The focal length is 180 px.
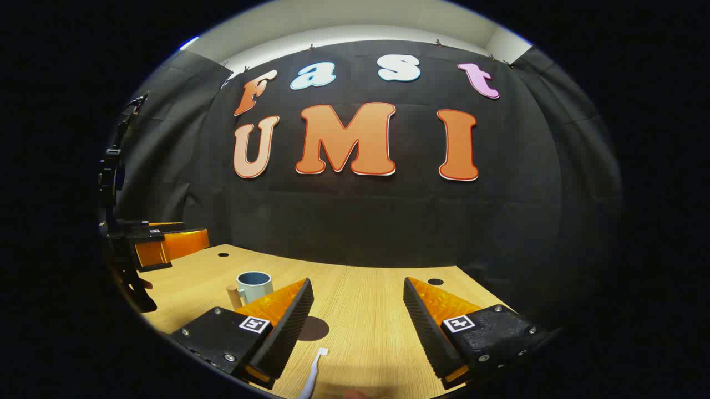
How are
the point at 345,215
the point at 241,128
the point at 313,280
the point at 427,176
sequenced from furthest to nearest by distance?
the point at 241,128, the point at 345,215, the point at 427,176, the point at 313,280

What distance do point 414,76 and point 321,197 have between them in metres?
0.660

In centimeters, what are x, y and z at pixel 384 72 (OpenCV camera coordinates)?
(11.2, -60.5, 52.4)

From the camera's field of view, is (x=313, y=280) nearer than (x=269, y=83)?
Yes

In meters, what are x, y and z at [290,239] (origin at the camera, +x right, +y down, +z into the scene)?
(-0.258, 0.156, 0.655)

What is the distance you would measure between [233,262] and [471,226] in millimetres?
854

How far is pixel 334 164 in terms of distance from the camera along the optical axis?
0.594 m

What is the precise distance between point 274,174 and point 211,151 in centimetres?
52.4

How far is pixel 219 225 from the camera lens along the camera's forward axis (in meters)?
0.717

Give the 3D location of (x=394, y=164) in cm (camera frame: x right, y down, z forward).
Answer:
(12.2, -14.4, 54.8)

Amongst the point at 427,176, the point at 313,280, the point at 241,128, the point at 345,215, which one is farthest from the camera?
the point at 241,128

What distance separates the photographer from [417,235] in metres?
0.562

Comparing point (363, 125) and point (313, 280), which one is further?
point (363, 125)

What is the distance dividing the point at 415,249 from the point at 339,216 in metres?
0.290

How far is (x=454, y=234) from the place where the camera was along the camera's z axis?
52.9cm

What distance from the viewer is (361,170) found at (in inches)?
22.64

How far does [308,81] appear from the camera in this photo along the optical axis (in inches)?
23.57

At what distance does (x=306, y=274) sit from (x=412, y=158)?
535 mm

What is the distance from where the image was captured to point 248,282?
10.90 inches

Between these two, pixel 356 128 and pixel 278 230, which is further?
pixel 278 230

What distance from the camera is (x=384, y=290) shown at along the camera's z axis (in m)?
0.417

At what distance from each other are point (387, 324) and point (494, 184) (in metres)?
0.570

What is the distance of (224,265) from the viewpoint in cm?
46.2
